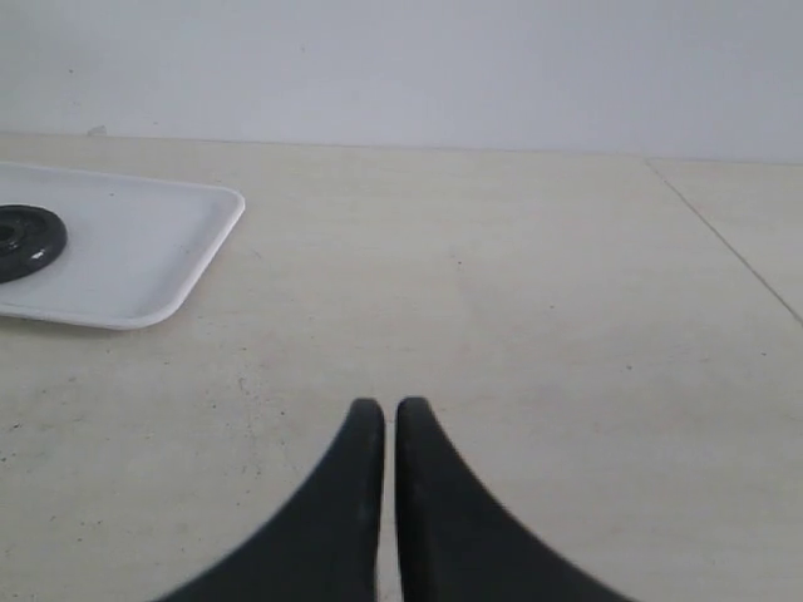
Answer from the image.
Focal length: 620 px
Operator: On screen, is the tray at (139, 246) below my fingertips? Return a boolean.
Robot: false
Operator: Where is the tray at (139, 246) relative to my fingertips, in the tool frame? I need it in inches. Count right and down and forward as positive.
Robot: -7.6, 2.9, 13.8
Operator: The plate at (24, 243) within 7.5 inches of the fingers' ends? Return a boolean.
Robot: false
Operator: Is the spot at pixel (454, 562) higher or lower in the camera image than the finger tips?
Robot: lower
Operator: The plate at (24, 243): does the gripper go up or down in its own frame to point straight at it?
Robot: down
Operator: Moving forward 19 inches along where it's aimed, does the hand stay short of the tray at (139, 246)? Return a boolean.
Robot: false
